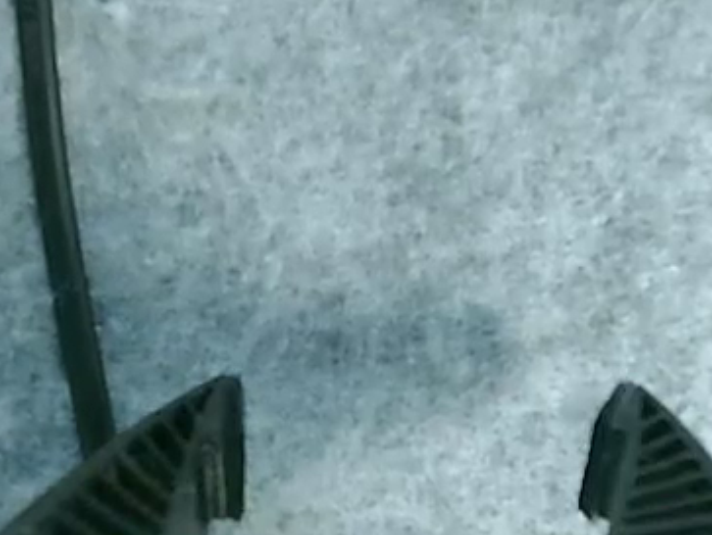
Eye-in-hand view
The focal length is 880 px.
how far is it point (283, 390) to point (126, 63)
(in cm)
5.6 centimetres

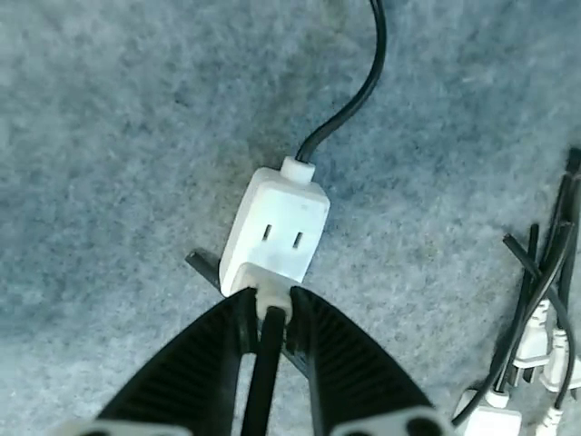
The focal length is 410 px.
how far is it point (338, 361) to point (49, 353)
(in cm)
14.9 centimetres

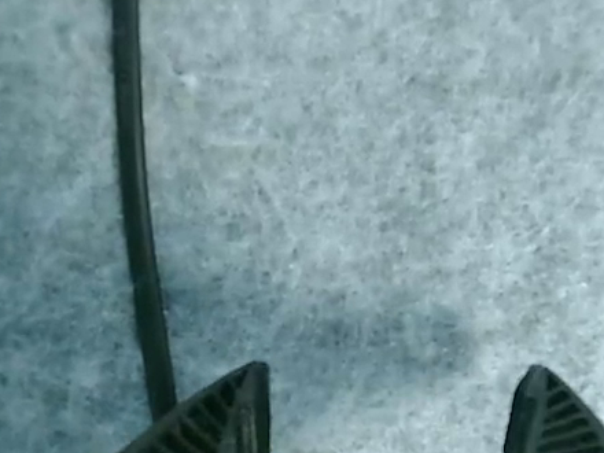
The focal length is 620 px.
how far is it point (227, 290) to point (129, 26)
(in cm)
5.6 centimetres

